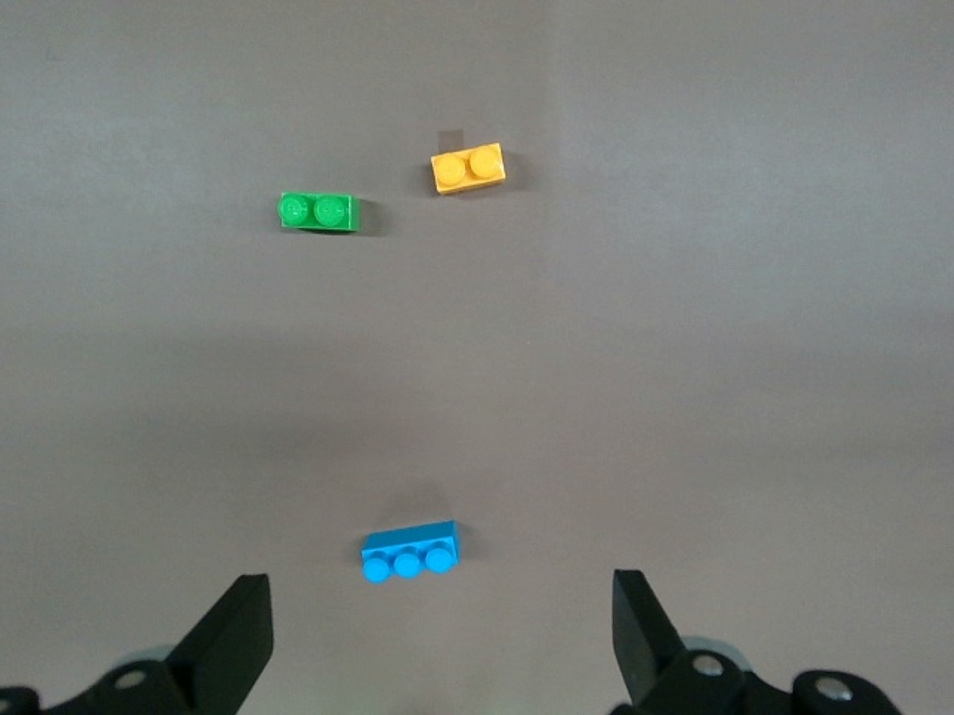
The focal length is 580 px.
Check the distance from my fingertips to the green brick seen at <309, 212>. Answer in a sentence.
From the fingertips, the distance to the green brick seen at <309, 212> comes to 17.2 inches.
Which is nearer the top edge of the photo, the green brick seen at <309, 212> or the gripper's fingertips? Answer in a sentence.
The green brick seen at <309, 212> is nearer the top of the photo than the gripper's fingertips.
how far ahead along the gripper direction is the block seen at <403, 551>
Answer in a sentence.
The approach-axis offset between the TCP and the block seen at <403, 551> is 16.1 inches.
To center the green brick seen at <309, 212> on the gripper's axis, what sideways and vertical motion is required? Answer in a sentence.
To line the gripper up with the green brick seen at <309, 212> in its own frame, it should move 5.8 inches to the left and 6.6 inches up.
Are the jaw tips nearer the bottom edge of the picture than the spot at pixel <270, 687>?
No.
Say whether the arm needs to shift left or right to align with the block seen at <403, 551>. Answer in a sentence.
To center on the block seen at <403, 551>, the arm must translate left.
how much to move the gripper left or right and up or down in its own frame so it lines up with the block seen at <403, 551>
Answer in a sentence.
Aligning the claw with the block seen at <403, 551> in the gripper's frame takes 2.8 inches to the left and 6.5 inches down.
